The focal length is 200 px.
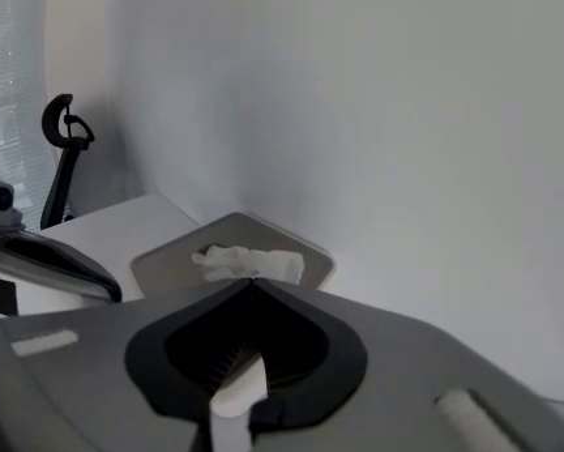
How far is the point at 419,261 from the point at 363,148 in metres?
0.096

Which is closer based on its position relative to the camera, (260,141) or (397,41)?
(397,41)

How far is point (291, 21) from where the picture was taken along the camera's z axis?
0.104m

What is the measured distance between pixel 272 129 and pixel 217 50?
0.392 ft

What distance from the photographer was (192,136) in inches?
9.89

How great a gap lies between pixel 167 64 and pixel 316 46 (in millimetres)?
276

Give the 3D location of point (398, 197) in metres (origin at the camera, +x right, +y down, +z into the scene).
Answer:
(0.083, -0.017, 0.132)

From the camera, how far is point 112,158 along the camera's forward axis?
731 mm

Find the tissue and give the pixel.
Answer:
(248, 263)

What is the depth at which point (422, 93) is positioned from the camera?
0.089 meters

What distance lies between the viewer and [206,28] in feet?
0.483

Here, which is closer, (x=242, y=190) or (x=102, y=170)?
(x=242, y=190)

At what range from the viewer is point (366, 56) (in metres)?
0.095

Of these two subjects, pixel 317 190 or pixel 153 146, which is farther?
pixel 153 146

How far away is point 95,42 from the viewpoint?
1.339 ft

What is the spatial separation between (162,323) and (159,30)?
423 millimetres

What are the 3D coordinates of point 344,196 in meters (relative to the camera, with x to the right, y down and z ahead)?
(0.051, -0.023, 0.159)

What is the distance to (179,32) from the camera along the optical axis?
173 mm
